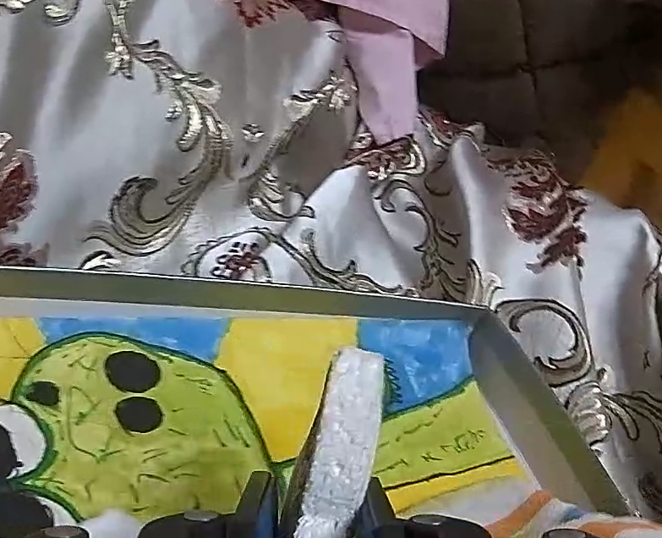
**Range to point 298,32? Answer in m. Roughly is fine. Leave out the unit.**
0.41

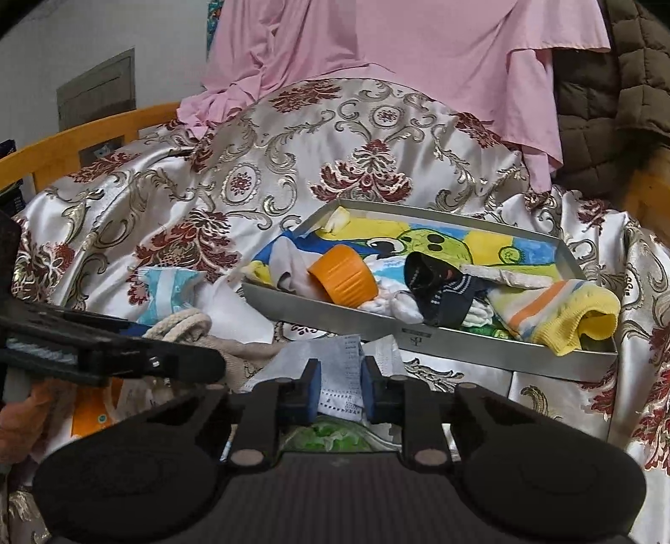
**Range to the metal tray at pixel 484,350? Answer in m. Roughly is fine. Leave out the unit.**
0.22

